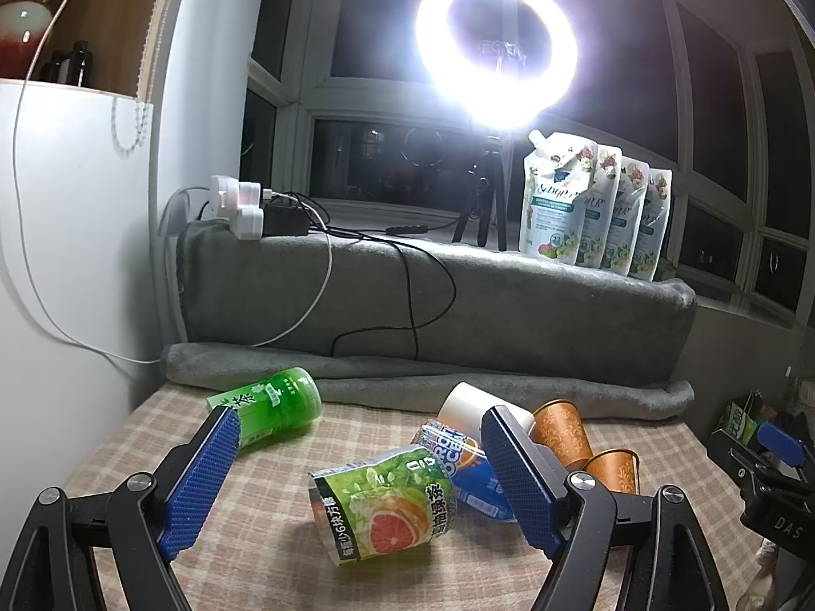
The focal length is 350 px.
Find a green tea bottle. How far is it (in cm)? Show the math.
Pixel: (283, 402)
Opposite edges: (257, 382), (275, 433)
Size in the image = sqrt((275 - 257)^2 + (433 - 382)^2) = 54 px
Actual size: about 5.7 cm
Distance from the camera = focal length * actual size / size in the image = 350 * 5.7 / 54 = 36.9 cm
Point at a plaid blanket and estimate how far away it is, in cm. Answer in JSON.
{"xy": [452, 601], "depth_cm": 19.7}
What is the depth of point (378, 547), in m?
0.208
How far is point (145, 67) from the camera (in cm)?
33.0
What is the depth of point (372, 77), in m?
0.993
